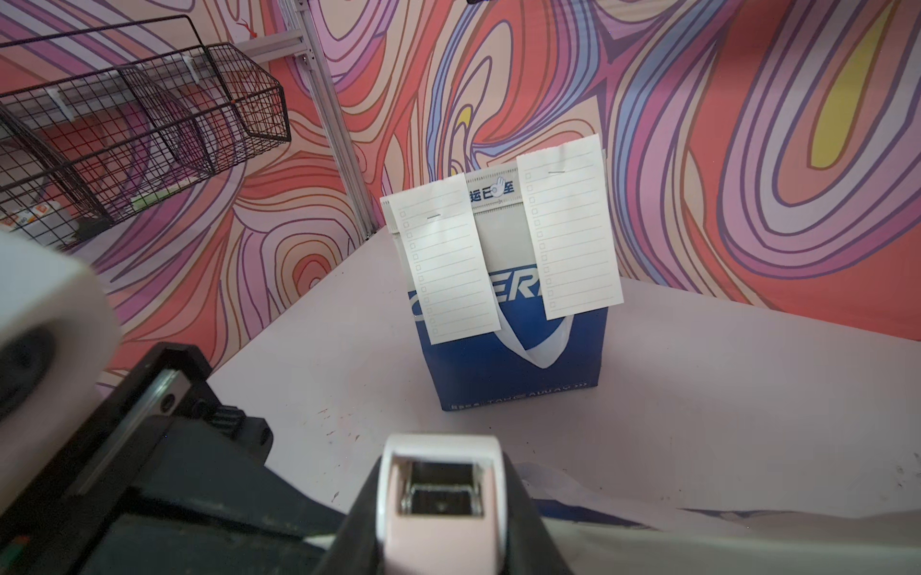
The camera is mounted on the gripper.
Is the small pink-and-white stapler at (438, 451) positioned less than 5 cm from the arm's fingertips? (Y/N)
Y.
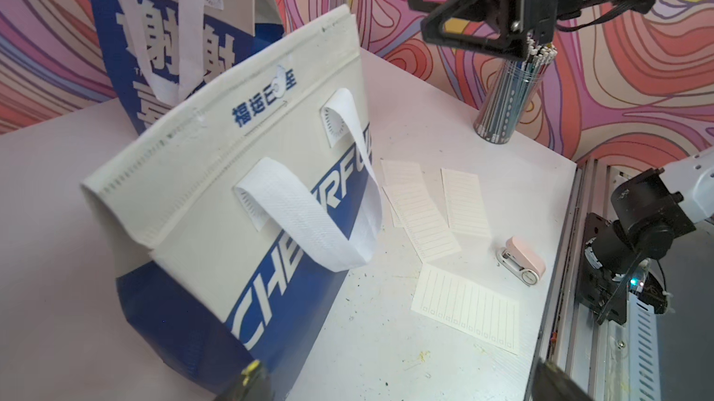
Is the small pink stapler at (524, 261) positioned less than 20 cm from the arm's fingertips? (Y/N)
N.
